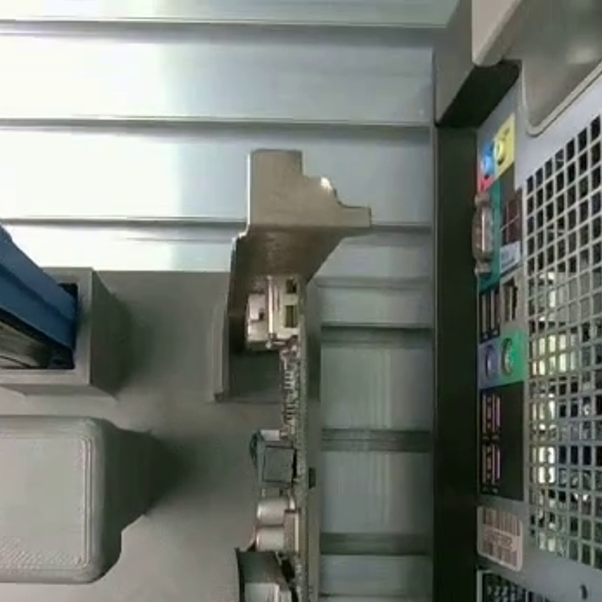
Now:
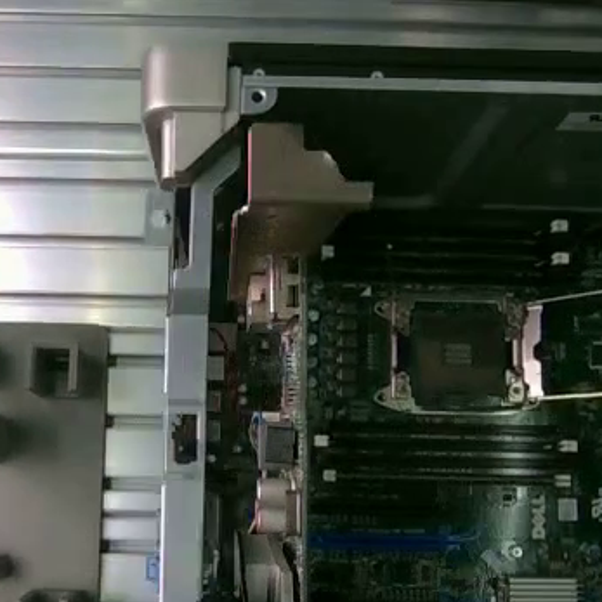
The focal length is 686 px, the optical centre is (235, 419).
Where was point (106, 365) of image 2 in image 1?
[322, 345]
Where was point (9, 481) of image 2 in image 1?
[163, 545]
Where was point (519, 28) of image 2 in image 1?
out of view
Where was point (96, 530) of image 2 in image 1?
out of view
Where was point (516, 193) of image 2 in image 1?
out of view
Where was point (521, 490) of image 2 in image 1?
out of view
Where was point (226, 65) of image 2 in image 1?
out of view
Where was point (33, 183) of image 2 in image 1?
[182, 33]
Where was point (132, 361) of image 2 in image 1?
[362, 339]
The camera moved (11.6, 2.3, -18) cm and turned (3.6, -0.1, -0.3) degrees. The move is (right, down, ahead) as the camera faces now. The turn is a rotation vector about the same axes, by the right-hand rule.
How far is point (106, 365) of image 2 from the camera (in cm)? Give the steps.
Match in image 1: (322, 345)
Lens distortion: small
With the camera's turn undone = (322, 345) rotated by (-3.6, 0.1, 0.3) degrees = (323, 389)
Disparity in x = 323 - 106 = 217 px
Pixels from centre = 323 - 235 = 88 px
Depth = (focal length × move right - pixels from centre × move ahead) / disparity = (686 × 11.6 - 88 × (-18)) / 217 = (7957.6 - (-1584)) / 217 = 9541.6 / 217 = 44.0 cm
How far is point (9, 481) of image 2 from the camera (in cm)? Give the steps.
Match in image 1: (163, 545)
Lens distortion: small
With the camera's turn undone = (163, 545) rotated by (-3.6, 0.1, 0.3) degrees = (162, 590)
Disparity in x = 162 - 9 = 153 px
Pixels from centre = 162 - 235 = -73 px
Depth = (focal length × move right - pixels from centre × move ahead) / disparity = (686 × 11.6 - (-73) × (-18)) / 153 = (7957.6 - 1314) / 153 = 6643.6 / 153 = 43.4 cm
